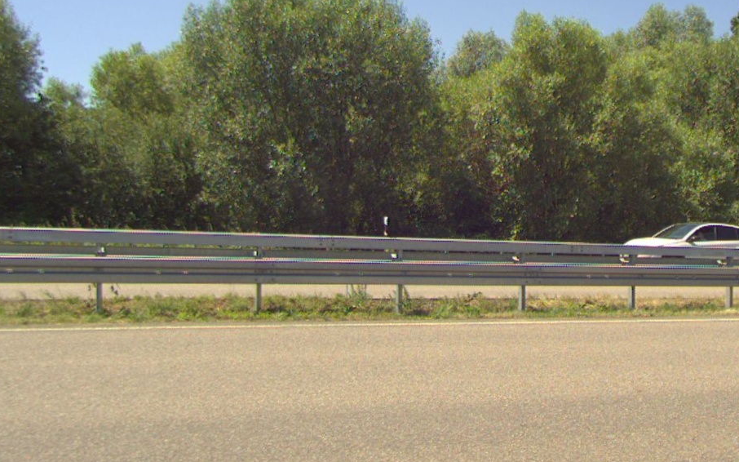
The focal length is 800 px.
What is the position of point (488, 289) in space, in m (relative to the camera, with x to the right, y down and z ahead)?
(1.98, 0.92, 13.11)

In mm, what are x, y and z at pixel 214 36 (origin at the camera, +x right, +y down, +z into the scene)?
(-5579, -6871, 30297)

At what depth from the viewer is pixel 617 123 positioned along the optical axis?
96.6ft

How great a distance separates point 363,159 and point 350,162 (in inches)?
125

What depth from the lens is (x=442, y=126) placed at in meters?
30.4

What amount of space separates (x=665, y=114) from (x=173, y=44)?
22.3 meters

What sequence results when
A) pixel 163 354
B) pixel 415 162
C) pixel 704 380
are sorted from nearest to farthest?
pixel 704 380
pixel 163 354
pixel 415 162

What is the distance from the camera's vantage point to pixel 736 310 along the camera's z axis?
1176 cm

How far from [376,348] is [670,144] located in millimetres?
31070

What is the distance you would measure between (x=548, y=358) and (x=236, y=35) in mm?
25025

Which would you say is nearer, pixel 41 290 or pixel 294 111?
pixel 41 290

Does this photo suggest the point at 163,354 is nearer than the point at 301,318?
Yes

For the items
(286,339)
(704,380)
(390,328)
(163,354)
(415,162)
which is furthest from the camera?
(415,162)

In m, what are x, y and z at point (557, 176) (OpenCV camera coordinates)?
(7.11, -1.96, 29.68)

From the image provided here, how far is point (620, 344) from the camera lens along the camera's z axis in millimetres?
8502

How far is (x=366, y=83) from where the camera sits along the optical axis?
28.3 metres

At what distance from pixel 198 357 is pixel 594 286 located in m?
8.36

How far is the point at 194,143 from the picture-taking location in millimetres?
30818

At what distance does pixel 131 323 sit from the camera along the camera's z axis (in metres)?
9.34

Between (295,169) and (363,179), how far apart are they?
262cm

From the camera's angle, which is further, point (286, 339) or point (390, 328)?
point (390, 328)

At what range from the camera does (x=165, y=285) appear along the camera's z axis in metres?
11.8

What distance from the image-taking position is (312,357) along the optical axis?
7464 mm
